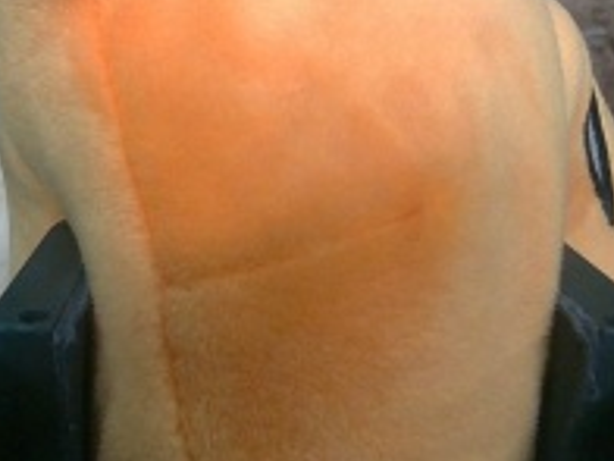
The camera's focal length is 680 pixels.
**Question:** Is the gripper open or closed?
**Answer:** The gripper is open, with its jaws apart on either side of the fuzzy object.

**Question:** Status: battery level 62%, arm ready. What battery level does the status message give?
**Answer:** 62%

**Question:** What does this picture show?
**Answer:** It shows a close-up of a fuzzy orange and tan object, likely a plush toy, between two dark gripper jaws.

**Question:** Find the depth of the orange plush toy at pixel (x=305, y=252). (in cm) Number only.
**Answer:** 6.9

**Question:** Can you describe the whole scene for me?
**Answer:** A soft, fuzzy orange and tan object, which looks like a plush toy, fills most of the view. Seams run down and across its surface. Dark gripper parts show at the lower left and right edges, and a small patch of the background is visible at the upper right.

